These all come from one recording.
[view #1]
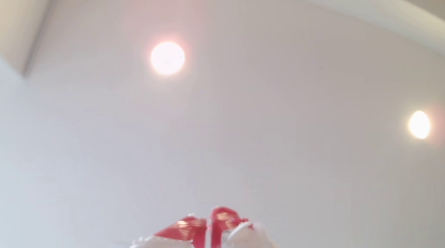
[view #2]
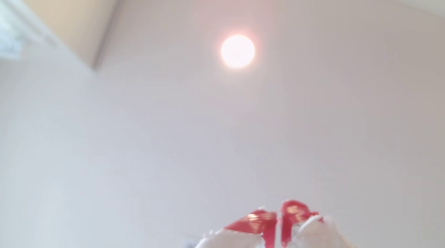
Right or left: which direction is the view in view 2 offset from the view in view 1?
left

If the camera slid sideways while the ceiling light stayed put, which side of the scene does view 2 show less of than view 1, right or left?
right

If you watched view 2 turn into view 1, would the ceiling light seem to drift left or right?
left

